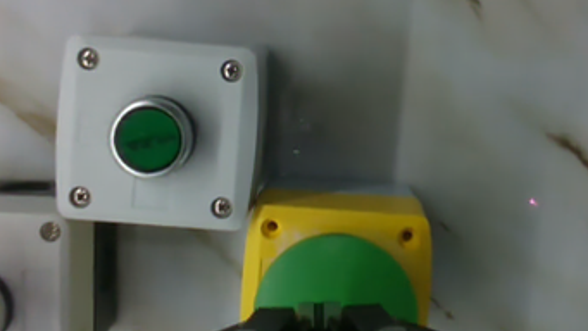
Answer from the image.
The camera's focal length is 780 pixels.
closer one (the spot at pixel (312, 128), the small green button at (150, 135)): the small green button at (150, 135)
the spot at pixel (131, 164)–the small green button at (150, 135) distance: 1.2 centimetres
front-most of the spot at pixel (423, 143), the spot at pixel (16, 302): the spot at pixel (16, 302)
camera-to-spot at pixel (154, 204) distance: 29.4 centimetres
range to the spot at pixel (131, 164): 28.0 centimetres
